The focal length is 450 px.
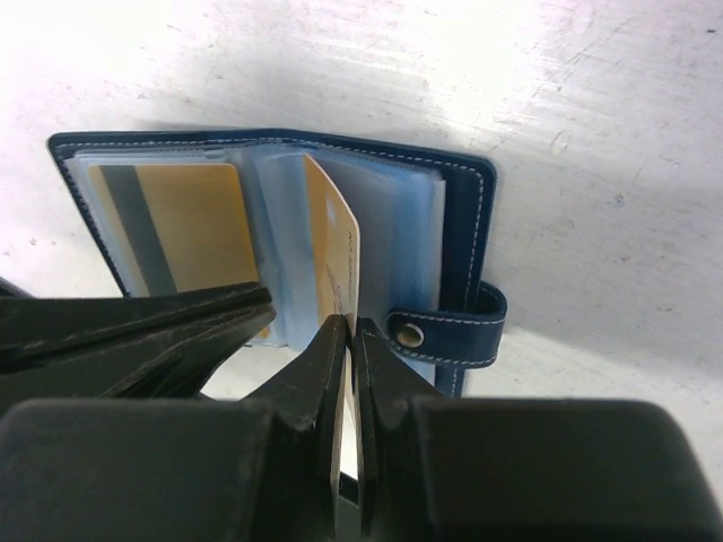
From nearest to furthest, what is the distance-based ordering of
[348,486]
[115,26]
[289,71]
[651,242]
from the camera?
[651,242]
[289,71]
[115,26]
[348,486]

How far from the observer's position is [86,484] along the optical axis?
0.097ft

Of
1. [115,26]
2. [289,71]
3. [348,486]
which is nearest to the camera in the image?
[289,71]

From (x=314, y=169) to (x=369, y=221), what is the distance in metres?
0.02

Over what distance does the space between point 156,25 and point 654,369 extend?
200 mm

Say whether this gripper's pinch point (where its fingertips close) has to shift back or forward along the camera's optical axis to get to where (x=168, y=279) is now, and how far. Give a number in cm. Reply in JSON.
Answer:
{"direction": "forward", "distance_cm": 2.9}

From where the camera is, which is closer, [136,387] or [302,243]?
[136,387]

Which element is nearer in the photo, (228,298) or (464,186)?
(464,186)

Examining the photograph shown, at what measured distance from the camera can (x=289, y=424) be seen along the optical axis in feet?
0.13

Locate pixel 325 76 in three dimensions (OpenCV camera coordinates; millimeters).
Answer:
(-10, -59, 135)

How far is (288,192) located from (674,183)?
11.0cm

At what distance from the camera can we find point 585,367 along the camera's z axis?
5.79 inches

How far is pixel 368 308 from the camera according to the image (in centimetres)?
16.2

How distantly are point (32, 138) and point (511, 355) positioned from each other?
251 mm

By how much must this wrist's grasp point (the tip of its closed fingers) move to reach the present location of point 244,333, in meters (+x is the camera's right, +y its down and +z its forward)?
(-0.037, 0.004, 0.007)

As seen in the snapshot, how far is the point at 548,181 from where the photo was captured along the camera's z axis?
12.1cm

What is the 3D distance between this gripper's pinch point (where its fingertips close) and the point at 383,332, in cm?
1.8

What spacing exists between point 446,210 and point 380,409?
0.08 meters

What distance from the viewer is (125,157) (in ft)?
0.49

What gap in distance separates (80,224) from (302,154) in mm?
174

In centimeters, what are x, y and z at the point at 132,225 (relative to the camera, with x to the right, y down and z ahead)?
(-8.4, -1.6, 16.3)

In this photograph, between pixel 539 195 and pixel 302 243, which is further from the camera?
pixel 302 243

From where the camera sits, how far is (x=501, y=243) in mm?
137

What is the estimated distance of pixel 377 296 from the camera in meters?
0.16

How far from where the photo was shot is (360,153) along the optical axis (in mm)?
141

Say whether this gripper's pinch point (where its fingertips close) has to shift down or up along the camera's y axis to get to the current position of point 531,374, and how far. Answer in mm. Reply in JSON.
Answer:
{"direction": "down", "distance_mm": 19}

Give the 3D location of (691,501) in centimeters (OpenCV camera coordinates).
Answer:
(2.2, 1.5, 2.9)
